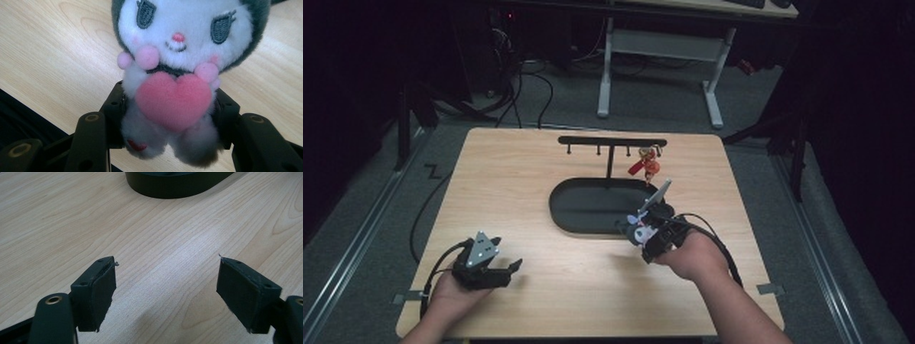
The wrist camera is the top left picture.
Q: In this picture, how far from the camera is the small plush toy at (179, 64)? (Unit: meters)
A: 0.070 m
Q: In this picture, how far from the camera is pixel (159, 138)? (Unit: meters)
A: 0.076 m
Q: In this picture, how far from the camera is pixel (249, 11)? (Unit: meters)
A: 0.064 m
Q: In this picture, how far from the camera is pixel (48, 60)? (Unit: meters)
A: 0.193 m
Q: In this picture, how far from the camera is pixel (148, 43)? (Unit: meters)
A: 0.069 m
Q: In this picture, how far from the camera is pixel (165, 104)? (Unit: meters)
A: 0.068 m
